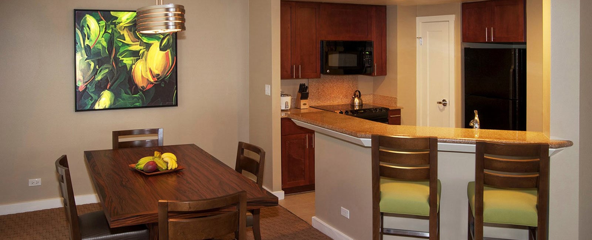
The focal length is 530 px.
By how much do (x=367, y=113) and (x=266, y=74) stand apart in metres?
1.34

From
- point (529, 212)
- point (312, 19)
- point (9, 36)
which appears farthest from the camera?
point (312, 19)

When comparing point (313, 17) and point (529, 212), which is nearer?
point (529, 212)

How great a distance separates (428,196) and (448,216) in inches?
17.2

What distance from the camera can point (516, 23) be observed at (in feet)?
18.1

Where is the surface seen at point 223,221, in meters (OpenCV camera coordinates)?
(-0.36, 0.50, 2.58)

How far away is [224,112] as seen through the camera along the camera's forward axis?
5.96m

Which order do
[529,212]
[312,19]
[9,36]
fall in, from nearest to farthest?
[529,212], [9,36], [312,19]

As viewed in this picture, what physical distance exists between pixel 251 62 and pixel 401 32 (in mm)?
1859

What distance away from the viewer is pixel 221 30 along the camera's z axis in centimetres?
583

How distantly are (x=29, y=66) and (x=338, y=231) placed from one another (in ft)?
10.9

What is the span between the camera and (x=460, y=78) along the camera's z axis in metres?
6.20

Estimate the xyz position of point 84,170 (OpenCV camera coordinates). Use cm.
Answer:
(-217, 52, 538)

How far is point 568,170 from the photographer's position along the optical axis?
3111mm

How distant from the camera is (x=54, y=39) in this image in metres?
5.11

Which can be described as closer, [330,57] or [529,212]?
[529,212]

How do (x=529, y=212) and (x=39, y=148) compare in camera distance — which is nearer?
(x=529, y=212)

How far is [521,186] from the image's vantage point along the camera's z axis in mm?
2873

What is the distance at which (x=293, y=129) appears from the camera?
5.65 meters

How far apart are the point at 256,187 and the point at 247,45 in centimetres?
309

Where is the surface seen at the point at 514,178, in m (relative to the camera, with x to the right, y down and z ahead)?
(1.19, 0.32, 2.87)

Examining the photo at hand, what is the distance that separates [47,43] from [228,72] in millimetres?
1854

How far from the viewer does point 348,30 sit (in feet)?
20.4
